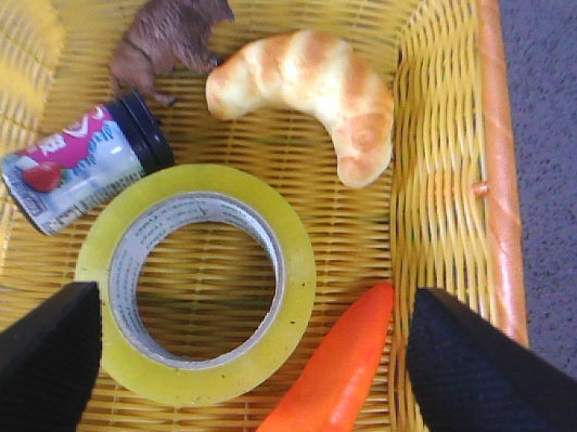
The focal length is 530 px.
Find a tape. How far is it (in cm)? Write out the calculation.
Pixel: (180, 195)
Edge pixels: (165, 170), (235, 397)
Size in the image = √((235 - 165)² + (397 - 170)²) = 238 px
Actual size ≈ 11.2 cm
Distance from the camera = focal length · actual size / size in the image = 530 · 11.2 / 238 = 24.9 cm
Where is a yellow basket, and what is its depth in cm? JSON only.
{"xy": [28, 21], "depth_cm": 32.1}
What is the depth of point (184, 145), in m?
0.321
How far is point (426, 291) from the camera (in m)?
0.107
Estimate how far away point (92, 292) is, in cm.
10.7
